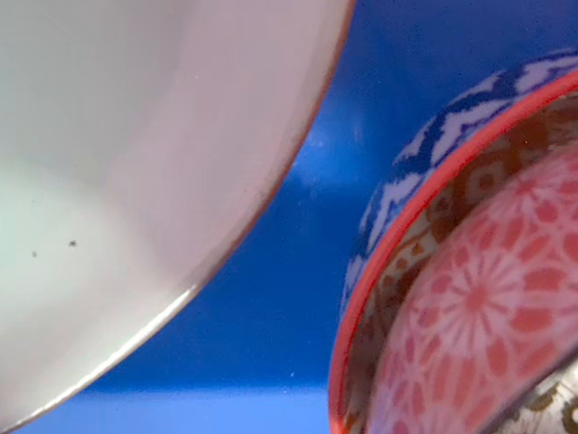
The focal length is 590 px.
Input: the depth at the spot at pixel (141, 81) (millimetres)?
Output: Roughly 102 mm.
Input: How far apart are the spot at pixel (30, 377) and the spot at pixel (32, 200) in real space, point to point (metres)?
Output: Roughly 0.030 m.
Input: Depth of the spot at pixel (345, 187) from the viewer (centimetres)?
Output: Roughly 15.4 cm.
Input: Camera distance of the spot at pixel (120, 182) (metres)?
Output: Roughly 0.108 m.
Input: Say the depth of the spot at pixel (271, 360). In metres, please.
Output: Roughly 0.172 m.
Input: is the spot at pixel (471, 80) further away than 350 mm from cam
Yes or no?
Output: No.
